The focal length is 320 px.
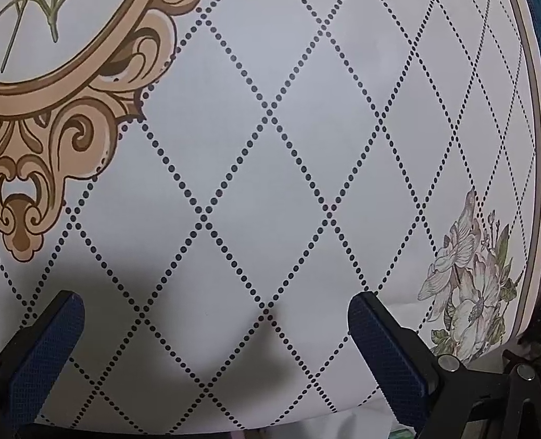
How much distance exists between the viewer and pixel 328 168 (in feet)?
0.55

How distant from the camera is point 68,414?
0.15 metres

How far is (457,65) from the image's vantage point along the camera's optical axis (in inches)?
7.23

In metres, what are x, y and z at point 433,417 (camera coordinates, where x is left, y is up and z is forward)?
(-0.037, -0.043, 0.053)

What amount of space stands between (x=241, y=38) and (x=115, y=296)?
0.496ft

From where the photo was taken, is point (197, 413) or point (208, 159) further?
point (197, 413)

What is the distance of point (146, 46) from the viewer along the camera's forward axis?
135 millimetres

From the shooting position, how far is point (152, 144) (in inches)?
5.67

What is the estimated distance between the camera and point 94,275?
5.74 inches

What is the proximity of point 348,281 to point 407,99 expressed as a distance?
0.378ft

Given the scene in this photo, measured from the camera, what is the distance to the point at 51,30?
119mm

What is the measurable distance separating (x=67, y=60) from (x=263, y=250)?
144mm

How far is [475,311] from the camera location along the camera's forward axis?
222 millimetres

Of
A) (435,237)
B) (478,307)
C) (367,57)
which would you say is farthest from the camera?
(478,307)

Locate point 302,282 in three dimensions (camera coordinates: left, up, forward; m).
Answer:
(-0.018, -0.035, 0.174)

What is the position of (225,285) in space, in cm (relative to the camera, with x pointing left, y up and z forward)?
(2.3, -3.5, 16.4)

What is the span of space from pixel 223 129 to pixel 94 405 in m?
0.19

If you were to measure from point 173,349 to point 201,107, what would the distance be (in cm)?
13.1

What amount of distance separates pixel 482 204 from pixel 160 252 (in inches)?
8.89

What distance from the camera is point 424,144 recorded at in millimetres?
183

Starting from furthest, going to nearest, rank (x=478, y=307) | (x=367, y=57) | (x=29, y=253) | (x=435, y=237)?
(x=478, y=307) > (x=435, y=237) > (x=367, y=57) > (x=29, y=253)

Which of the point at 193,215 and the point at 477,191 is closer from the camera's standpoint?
the point at 193,215

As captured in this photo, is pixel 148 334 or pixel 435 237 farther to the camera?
pixel 435 237
